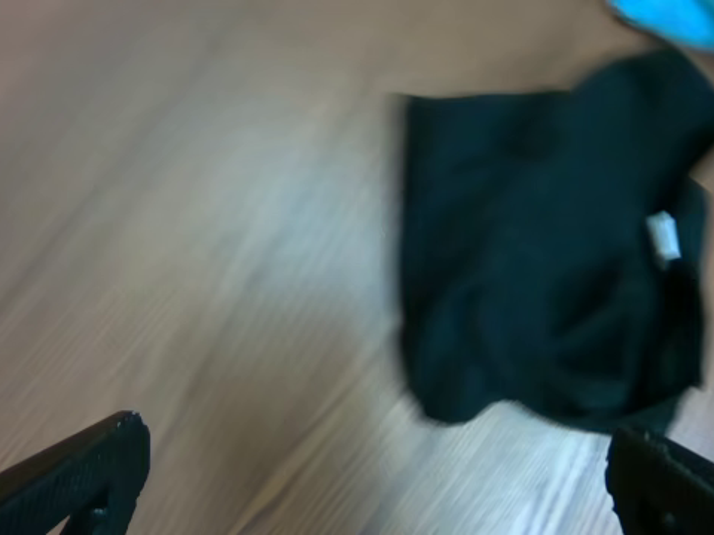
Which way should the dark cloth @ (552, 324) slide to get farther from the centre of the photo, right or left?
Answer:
right
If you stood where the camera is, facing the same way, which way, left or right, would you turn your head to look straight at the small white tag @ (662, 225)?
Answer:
right
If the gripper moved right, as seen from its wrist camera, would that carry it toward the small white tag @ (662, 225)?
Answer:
yes
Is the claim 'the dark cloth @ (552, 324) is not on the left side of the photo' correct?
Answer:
yes
